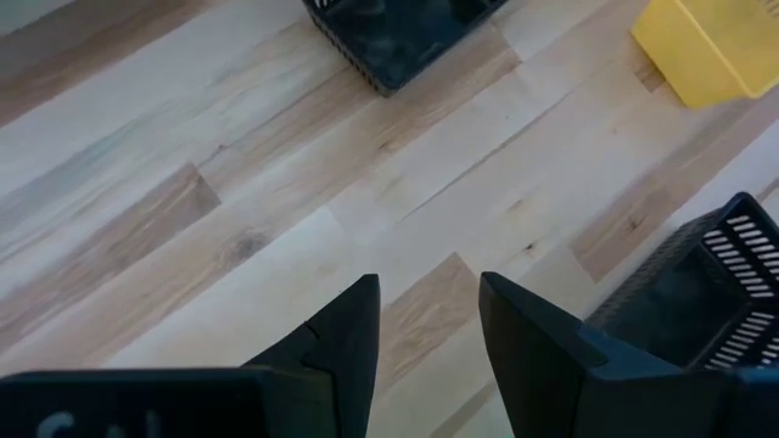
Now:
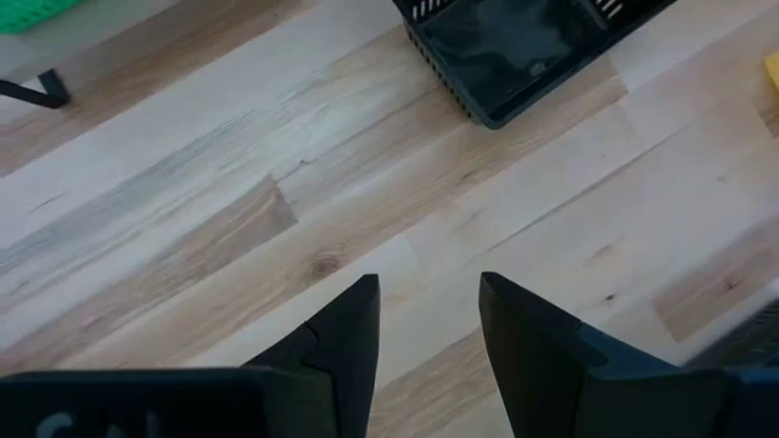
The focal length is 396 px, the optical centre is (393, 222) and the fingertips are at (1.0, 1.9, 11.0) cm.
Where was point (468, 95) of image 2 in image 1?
[370, 69]
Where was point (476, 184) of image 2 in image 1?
[393, 153]
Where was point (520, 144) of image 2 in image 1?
[430, 113]
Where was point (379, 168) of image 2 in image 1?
[298, 145]
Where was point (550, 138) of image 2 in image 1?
[457, 105]
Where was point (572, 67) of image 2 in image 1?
[459, 32]
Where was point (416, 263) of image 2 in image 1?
[343, 231]
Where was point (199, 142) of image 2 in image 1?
[114, 135]
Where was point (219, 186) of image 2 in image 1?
[137, 176]
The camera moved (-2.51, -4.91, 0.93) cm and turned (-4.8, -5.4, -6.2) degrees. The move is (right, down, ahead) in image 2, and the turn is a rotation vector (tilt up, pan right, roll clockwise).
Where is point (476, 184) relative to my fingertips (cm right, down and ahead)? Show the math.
Same point in image 1: (393, 153)
Lens distortion: small
Corrected for the turn = (393, 153) rotated by (4.8, 5.4, 6.2) degrees = (440, 120)
Disparity in y = 120 - 184 = -64 px
Pixels from centre = 120 - 222 = -102 px
Depth = (focal length * move down - pixels from centre * move ahead) / disparity = (396 * (-4.91) - (-102) * 0.93) / (-64) = (-1944.36 - (-94.86)) / (-64) = -1849.5 / (-64) = 28.9 cm
Right of the camera = (x - centre x) * depth / focal length = (476 - 393) * 28.9 / 396 = 6.1 cm
Down from the camera = (y - centre y) * depth / focal length = (184 - 222) * 28.9 / 396 = -2.8 cm
From the fingertips = (right, down, depth) - fingertips = (6.1, -2.8, 28.9) - (1.0, 1.9, 11.0) = (5.1, -4.7, 17.9) cm
Between the fingers? no
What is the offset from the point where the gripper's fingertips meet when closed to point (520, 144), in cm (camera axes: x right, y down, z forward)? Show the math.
Same point in image 1: (430, 113)
Lens distortion: small
Corrected for the turn = (430, 113) rotated by (4.8, 5.4, 6.2) degrees = (484, 81)
Disparity in y = 81 - 144 = -63 px
Pixels from centre = 81 - 222 = -141 px
Depth = (focal length * move down - pixels from centre * move ahead) / disparity = (396 * (-4.91) - (-141) * 0.93) / (-63) = (-1944.36 - (-131.13)) / (-63) = -1813.23 / (-63) = 28.8 cm
Right of the camera = (x - centre x) * depth / focal length = (520 - 393) * 28.8 / 396 = 9.2 cm
Down from the camera = (y - centre y) * depth / focal length = (144 - 222) * 28.8 / 396 = -5.7 cm
From the fingertips = (right, down, depth) - fingertips = (9.2, -5.7, 28.8) - (1.0, 1.9, 11.0) = (8.2, -7.6, 17.8) cm
Between the fingers? no
